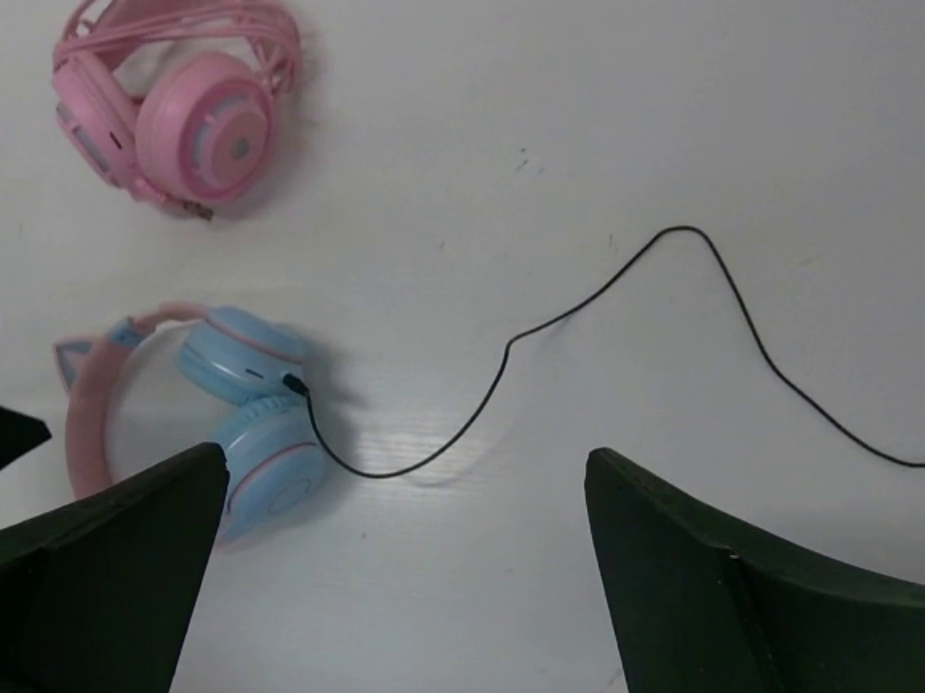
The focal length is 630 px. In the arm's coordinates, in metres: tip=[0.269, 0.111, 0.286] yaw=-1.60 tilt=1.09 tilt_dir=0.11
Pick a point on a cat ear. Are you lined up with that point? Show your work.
Cat ear: at (72, 351)
Going straight down, the gripper lands at: (528, 492)
Error right in the picture ≈ -0.339 m
Error up in the picture ≈ 0.105 m
Picture right, in the arm's axes = (cos(yaw), sin(yaw)) = (cos(-1.60), sin(-1.60)) = (-0.029, -1.000)
Picture up, in the arm's axes = (-sin(yaw), cos(yaw)) = (1.000, -0.029)
Move = error right · picture right + error up · picture up = -0.339 · (-0.029, -1.000) + 0.105 · (1.000, -0.029) = (0.115, 0.336) m
Goal = tip + move = (0.269, 0.111) + (0.115, 0.336) = (0.384, 0.447) m
Length of the move = √(0.115² + 0.336²) = 0.355 m
Lined up (within 0.02 m)? 0.355 ≥ 0.02, so no
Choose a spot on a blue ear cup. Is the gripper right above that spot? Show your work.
Blue ear cup: at (269, 440)
Going straight down, the gripper lands at: (528, 492)
Error right in the picture ≈ -0.150 m
Error up in the picture ≈ 0.030 m
Picture right, in the arm's axes = (cos(yaw), sin(yaw)) = (cos(-1.60), sin(-1.60)) = (-0.029, -1.000)
Picture up, in the arm's axes = (-sin(yaw), cos(yaw)) = (1.000, -0.029)
Move = error right · picture right + error up · picture up = -0.150 · (-0.029, -1.000) + 0.030 · (1.000, -0.029) = (0.034, 0.149) m
Goal = tip + move = (0.269, 0.111) + (0.034, 0.149) = (0.303, 0.260) m
Length of the move = √(0.034² + 0.149²) = 0.153 m
Lined up (within 0.02 m)? 0.153 ≥ 0.02, so no
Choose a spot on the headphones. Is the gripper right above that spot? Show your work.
Headphones: at (186, 144)
Going straight down, the gripper lands at: (528, 492)
Error right in the picture ≈ -0.209 m
Error up in the picture ≈ 0.225 m
Picture right, in the arm's axes = (cos(yaw), sin(yaw)) = (cos(-1.60), sin(-1.60)) = (-0.029, -1.000)
Picture up, in the arm's axes = (-sin(yaw), cos(yaw)) = (1.000, -0.029)
Move = error right · picture right + error up · picture up = -0.209 · (-0.029, -1.000) + 0.225 · (1.000, -0.029) = (0.231, 0.202) m
Goal = tip + move = (0.269, 0.111) + (0.231, 0.202) = (0.500, 0.313) m
Length of the move = √(0.231² + 0.202²) = 0.307 m
Lined up (within 0.02 m)? 0.307 ≥ 0.02, so no
